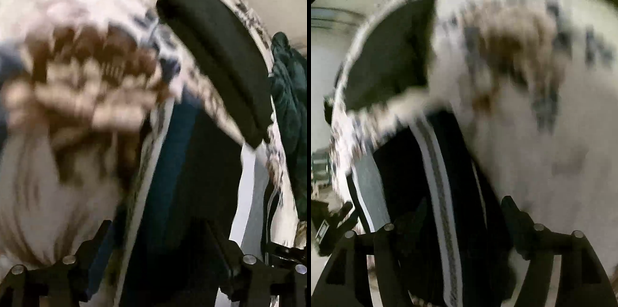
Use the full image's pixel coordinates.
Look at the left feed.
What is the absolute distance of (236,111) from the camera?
0.258 meters

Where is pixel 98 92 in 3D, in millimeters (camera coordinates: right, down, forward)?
(-42, -48, 132)

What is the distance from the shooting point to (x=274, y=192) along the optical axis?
0.341 metres

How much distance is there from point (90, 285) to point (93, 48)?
0.546ft

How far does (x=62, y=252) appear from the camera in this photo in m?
0.095

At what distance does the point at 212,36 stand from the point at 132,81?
0.158m

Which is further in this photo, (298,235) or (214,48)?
(298,235)

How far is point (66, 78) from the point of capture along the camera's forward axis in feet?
0.383

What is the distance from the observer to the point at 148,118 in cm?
15.7

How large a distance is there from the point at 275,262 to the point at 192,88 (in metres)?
0.334

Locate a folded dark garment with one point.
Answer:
(220,68)

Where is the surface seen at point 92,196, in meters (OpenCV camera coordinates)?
(-0.041, 0.028, 0.116)

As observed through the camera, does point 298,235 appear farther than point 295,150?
Yes

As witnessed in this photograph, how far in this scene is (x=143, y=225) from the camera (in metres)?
0.119

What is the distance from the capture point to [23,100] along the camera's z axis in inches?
3.76

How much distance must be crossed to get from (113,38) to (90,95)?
2.84 inches

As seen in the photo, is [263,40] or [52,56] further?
[263,40]

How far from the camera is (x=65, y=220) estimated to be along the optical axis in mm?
102
